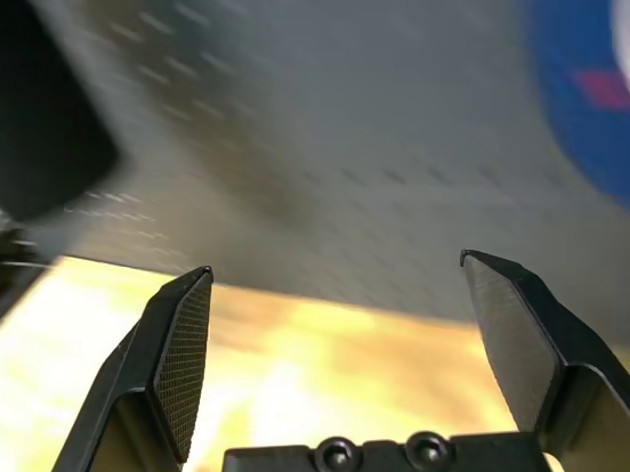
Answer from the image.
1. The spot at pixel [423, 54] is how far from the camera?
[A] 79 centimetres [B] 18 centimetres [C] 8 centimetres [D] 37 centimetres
[B]
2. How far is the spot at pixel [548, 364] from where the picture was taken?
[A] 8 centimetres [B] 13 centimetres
[A]
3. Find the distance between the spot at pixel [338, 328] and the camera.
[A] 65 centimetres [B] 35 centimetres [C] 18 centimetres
[B]
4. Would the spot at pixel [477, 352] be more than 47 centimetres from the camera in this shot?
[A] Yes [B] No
[B]
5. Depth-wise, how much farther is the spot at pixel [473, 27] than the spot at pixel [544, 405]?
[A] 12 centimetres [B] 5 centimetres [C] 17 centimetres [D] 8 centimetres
[D]
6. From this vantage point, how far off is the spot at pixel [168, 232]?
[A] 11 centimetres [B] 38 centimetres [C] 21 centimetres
[B]
